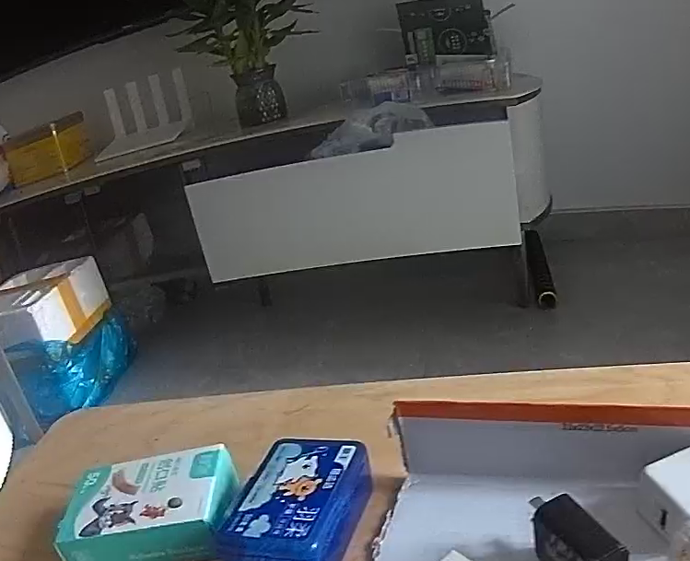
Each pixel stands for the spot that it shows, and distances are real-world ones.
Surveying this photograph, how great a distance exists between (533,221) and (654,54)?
529 mm

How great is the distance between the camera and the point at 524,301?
4.455 ft

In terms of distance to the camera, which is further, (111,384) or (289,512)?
(111,384)

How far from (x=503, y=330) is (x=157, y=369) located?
2.364 ft

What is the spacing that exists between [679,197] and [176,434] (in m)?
1.412

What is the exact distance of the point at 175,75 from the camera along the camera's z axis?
158.1 centimetres

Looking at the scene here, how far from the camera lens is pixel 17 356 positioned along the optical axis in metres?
1.264

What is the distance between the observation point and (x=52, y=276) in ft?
4.498

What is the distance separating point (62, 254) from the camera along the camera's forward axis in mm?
1475

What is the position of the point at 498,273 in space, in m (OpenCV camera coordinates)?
(0.337, -0.021, 1.508)

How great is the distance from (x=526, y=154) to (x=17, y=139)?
119.4 cm

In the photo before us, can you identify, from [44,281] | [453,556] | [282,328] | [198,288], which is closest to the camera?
[453,556]

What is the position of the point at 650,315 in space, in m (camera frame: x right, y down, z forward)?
(0.580, 0.050, 1.232)

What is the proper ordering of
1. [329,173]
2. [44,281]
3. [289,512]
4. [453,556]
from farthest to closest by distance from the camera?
[44,281]
[329,173]
[289,512]
[453,556]

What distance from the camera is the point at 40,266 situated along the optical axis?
4.808 ft

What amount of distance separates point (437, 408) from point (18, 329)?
1123 mm

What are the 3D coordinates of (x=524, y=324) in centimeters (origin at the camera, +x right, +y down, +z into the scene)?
(34.0, 7.9, 128.6)

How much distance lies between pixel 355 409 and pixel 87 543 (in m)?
0.197

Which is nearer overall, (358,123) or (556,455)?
(556,455)

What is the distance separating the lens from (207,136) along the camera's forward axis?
4.712ft

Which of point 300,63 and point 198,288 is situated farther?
point 198,288

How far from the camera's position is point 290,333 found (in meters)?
1.449

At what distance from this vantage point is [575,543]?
259 mm
